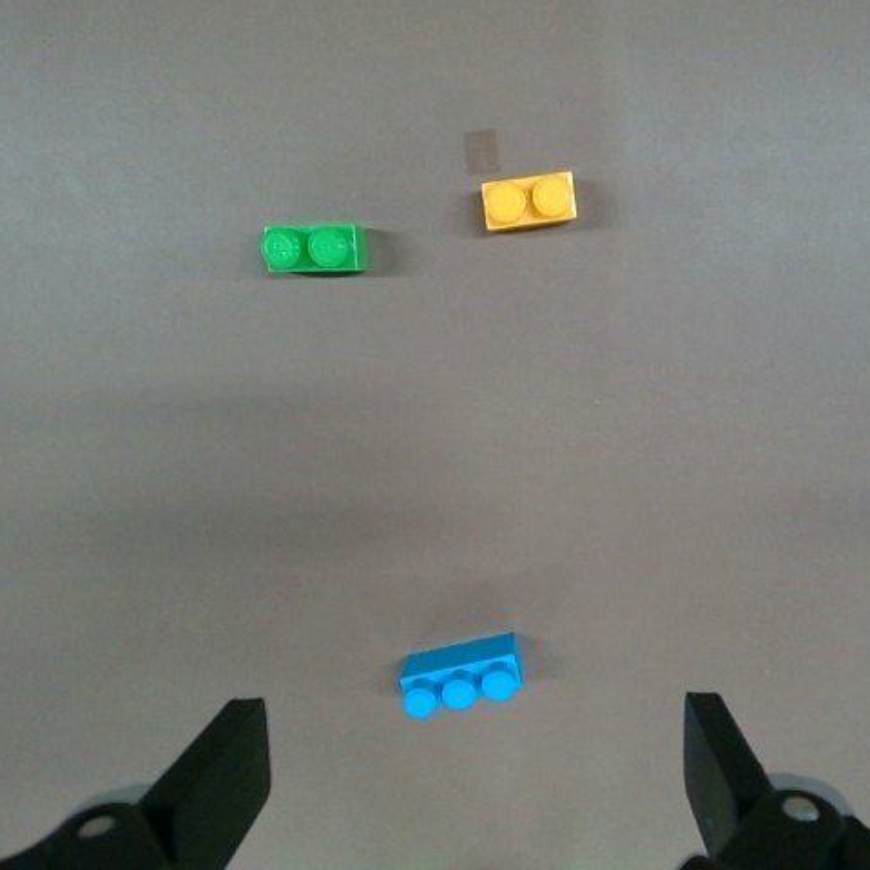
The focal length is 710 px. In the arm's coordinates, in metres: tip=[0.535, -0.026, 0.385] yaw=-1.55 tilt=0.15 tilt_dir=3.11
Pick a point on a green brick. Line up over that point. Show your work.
Green brick: at (334, 249)
Spot straight below the gripper: (513, 402)
Offset right in the picture ≈ -0.116 m
Offset up in the picture ≈ 0.115 m
Picture right, in the arm's axes = (cos(yaw), sin(yaw)) = (cos(-1.55), sin(-1.55)) = (0.021, -1.000)
Picture up, in the arm's axes = (-sin(yaw), cos(yaw)) = (1.000, 0.021)
Move = offset right × picture right + offset up × picture up = -0.116 × (0.021, -1.000) + 0.115 × (1.000, 0.021) = (0.113, 0.118) m
Target = tip + move = (0.535, -0.026) + (0.113, 0.118) = (0.648, 0.092) m
Distance to move = √(0.113² + 0.118²) = 0.163 m
Lined up to begin with (within 0.02 m)? 0.163 ≥ 0.02, so no
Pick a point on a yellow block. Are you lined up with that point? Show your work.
Yellow block: at (537, 200)
Spot straight below the gripper: (513, 402)
Offset right in the picture ≈ 0.021 m
Offset up in the picture ≈ 0.145 m
Picture right, in the arm's axes = (cos(yaw), sin(yaw)) = (cos(-1.55), sin(-1.55)) = (0.021, -1.000)
Picture up, in the arm's axes = (-sin(yaw), cos(yaw)) = (1.000, 0.021)
Move = offset right × picture right + offset up × picture up = 0.021 × (0.021, -1.000) + 0.145 × (1.000, 0.021) = (0.145, -0.018) m
Target = tip + move = (0.535, -0.026) + (0.145, -0.018) = (0.680, -0.044) m
Distance to move = √(0.145² + (-0.018)²) = 0.146 m
Lined up (within 0.02 m)? 0.146 ≥ 0.02, so no
